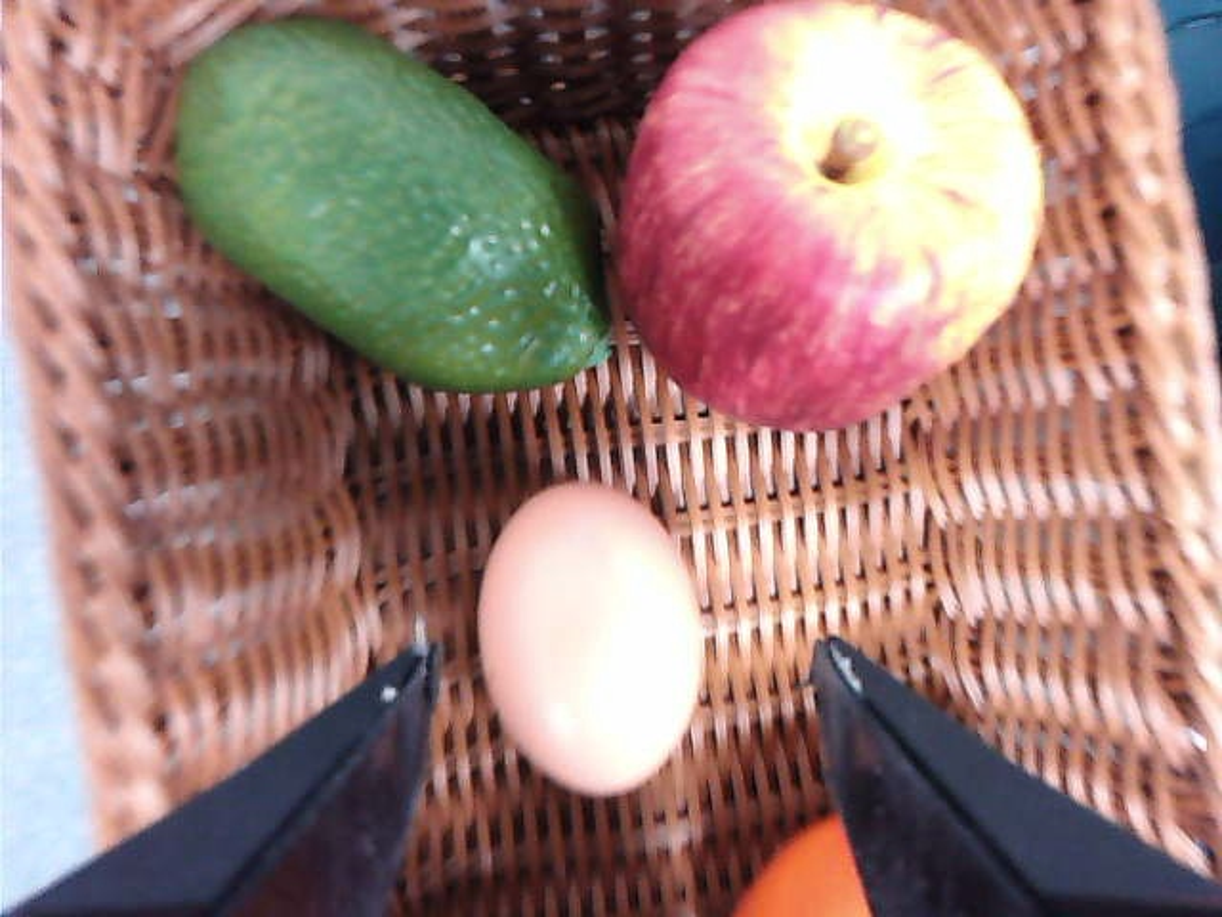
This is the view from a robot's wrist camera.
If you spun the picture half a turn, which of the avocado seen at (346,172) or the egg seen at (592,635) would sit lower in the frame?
the avocado
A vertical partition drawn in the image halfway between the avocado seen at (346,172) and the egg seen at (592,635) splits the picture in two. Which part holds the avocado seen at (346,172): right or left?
left
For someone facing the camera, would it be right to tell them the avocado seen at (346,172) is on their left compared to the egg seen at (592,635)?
no
